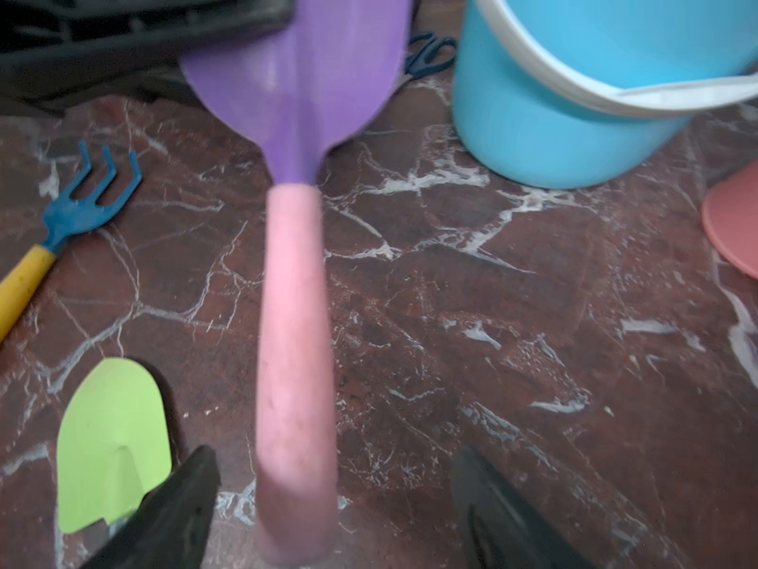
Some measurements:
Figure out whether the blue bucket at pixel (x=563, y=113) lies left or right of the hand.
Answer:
Right.
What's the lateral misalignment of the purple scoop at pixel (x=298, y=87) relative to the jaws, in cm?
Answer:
1.2 centimetres left.
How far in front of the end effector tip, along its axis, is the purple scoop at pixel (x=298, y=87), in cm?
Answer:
Around 5.4 centimetres.
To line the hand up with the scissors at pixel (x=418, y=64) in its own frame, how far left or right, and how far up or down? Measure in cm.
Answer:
9.0 centimetres right, then 12.9 centimetres up.
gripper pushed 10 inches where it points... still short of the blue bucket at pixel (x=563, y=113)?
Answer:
No.
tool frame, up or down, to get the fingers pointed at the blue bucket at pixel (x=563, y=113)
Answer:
Up.
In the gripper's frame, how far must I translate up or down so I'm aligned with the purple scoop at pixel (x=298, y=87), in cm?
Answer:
9.3 centimetres up.
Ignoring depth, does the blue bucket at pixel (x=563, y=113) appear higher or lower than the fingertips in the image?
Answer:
Higher.
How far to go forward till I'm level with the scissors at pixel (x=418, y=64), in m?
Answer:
Around 0.347 metres.
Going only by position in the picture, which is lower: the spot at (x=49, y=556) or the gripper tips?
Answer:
The spot at (x=49, y=556).
